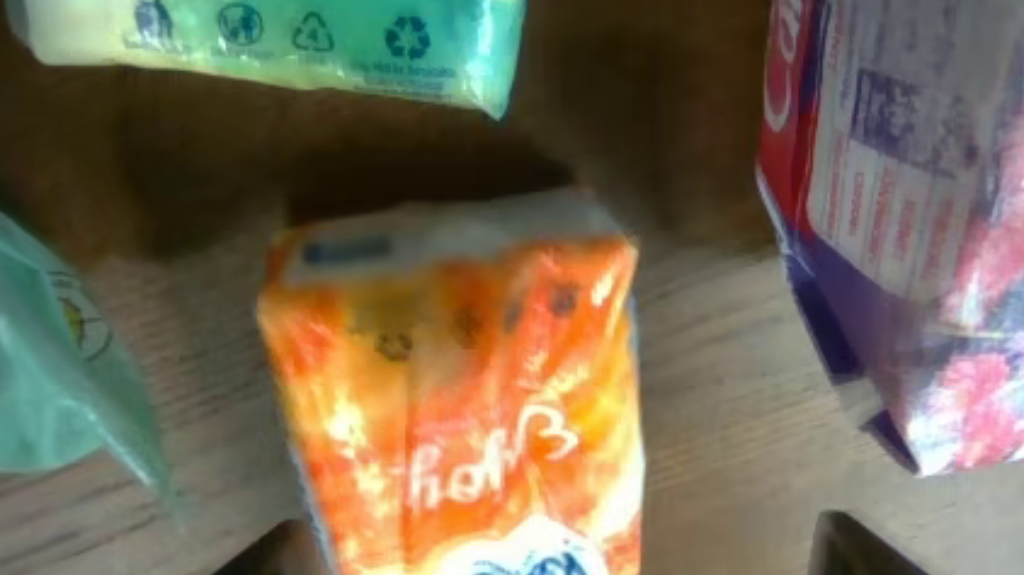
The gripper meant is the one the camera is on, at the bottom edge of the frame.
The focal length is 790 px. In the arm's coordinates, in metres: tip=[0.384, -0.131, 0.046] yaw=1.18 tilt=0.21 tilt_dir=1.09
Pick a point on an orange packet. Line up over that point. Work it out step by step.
Orange packet: at (447, 311)
Where the gripper would land: (530, 428)
Gap right in the image ≈ -0.011 m
Gap up in the image ≈ 0.021 m
Image right, in the arm's axes = (cos(yaw), sin(yaw)) = (cos(1.18), sin(1.18)) = (0.381, 0.925)
Image up, in the arm's axes = (-sin(yaw), cos(yaw)) = (-0.925, 0.381)
Move = gap right * image right + gap up * image up = -0.011 * (0.381, 0.925) + 0.021 * (-0.925, 0.381) = (-0.024, -0.002) m
Goal = tip + move = (0.384, -0.131) + (-0.024, -0.002) = (0.360, -0.133) m
Distance to move = sqrt((-0.024)^2 + (-0.002)^2) = 0.024 m
Lined up before moving (within 0.02 m)? 0.024 >= 0.02, so no
